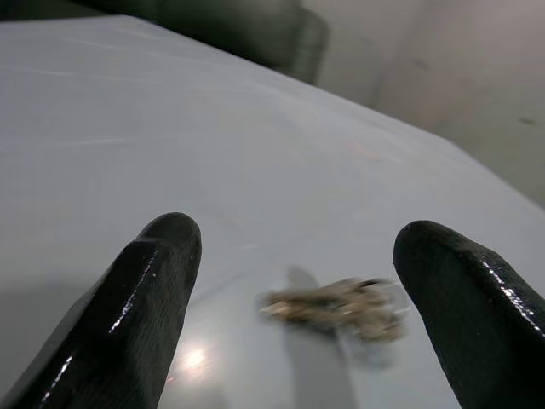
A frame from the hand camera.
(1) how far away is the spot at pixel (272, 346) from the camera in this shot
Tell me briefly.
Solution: Roughly 122 millimetres from the viewpoint.
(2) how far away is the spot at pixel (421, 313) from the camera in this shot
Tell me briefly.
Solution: Roughly 89 millimetres from the viewpoint.
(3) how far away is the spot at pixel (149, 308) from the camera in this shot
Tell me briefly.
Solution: Roughly 63 millimetres from the viewpoint.
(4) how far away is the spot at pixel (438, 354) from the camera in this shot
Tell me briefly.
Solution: Roughly 81 millimetres from the viewpoint.
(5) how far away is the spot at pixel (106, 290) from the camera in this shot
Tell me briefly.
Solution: Roughly 62 millimetres from the viewpoint.
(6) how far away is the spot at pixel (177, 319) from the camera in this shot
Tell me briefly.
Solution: Roughly 80 millimetres from the viewpoint.
